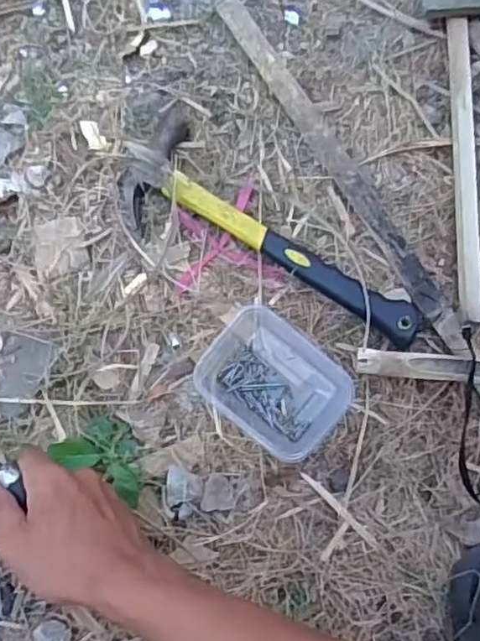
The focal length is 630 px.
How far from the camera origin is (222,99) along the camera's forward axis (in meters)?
0.55

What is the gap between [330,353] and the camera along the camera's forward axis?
512 mm

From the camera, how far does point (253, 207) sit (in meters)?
0.54

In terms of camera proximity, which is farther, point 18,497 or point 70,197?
point 70,197

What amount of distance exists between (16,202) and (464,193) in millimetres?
368

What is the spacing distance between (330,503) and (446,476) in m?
0.10

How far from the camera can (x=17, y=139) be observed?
56.0 centimetres

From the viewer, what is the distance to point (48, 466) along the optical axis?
0.42 m

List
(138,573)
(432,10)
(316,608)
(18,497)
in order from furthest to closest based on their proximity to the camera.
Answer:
1. (432,10)
2. (316,608)
3. (18,497)
4. (138,573)

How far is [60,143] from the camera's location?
0.56 m

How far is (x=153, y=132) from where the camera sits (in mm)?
548

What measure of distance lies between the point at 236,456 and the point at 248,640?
0.19 m

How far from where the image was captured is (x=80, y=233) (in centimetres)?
53.3

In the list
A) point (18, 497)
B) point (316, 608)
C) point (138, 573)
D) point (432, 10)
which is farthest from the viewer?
point (432, 10)

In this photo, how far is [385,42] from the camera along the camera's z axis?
560mm

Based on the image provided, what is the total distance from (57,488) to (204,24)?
41.1 cm

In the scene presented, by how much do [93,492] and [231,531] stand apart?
0.12m

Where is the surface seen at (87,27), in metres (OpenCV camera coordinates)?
(-0.130, -0.251, 0.579)

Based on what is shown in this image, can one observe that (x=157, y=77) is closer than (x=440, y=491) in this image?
No

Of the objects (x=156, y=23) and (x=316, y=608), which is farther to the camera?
(x=156, y=23)

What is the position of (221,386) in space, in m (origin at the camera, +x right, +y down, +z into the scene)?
(-0.015, 0.053, 0.502)

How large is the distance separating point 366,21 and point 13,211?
34.1 cm

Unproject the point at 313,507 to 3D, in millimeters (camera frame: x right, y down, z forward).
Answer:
(59, 151, 499)
